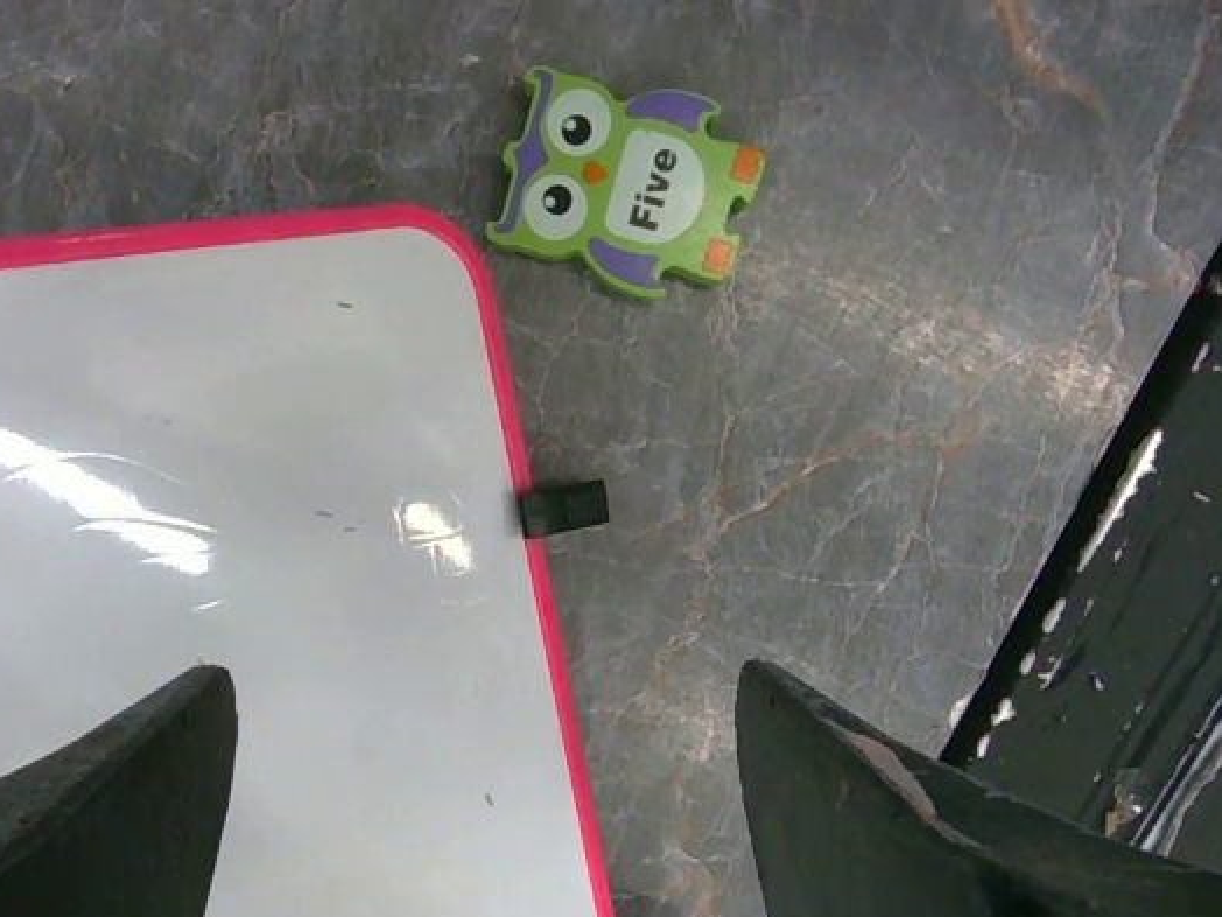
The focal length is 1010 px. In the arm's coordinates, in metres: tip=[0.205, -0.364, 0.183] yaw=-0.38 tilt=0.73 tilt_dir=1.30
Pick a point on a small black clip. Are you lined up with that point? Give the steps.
Small black clip: at (563, 507)
Going straight down, the gripper lands at: (534, 551)
Offset right in the image: about 0.008 m
Offset up in the image: about 0.013 m
Image right, in the arm's axes = (cos(yaw), sin(yaw)) = (cos(-0.38), sin(-0.38)) = (0.929, -0.371)
Image up, in the arm's axes = (-sin(yaw), cos(yaw)) = (0.371, 0.929)
Move = offset right * image right + offset up * image up = 0.008 * (0.929, -0.371) + 0.013 * (0.371, 0.929) = (0.012, 0.009) m
Target = tip + move = (0.205, -0.364) + (0.012, 0.009) = (0.217, -0.355) m
Distance to move = sqrt(0.012^2 + 0.009^2) = 0.015 m
Lined up (within 0.02 m)? 0.015 < 0.02, so yes
